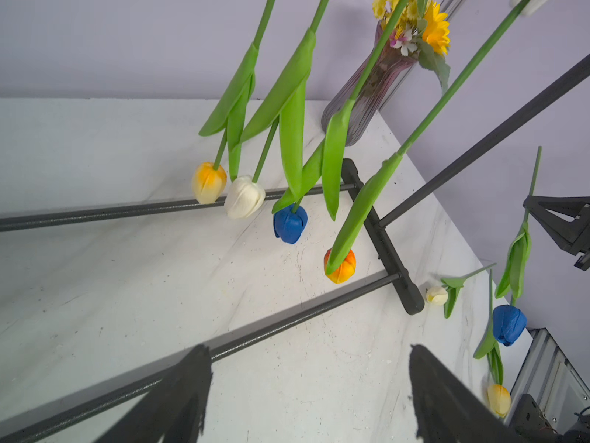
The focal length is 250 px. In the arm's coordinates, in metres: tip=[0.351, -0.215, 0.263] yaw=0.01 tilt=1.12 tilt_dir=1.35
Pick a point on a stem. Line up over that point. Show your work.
Stem: at (275, 123)
Spot straight below the gripper: (218, 386)
Error right in the picture ≈ -0.018 m, after correcting for the viewing angle (in raw pixels, the point is right of the landing spot)
Error up in the picture ≈ 0.170 m
Picture right, in the arm's axes = (cos(yaw), sin(yaw)) = (cos(0.01), sin(0.01)) = (1.000, 0.010)
Picture up, in the arm's axes = (-sin(yaw), cos(yaw)) = (-0.010, 1.000)
Move = error right × picture right + error up × picture up = -0.018 × (1.000, 0.010) + 0.170 × (-0.010, 1.000) = (-0.020, 0.170) m
Goal = tip + move = (0.351, -0.215) + (-0.020, 0.170) = (0.331, -0.045) m
Distance to move = √((-0.020)² + 0.170²) = 0.171 m
Already lined up (within 0.02 m)? 0.171 ≥ 0.02, so no
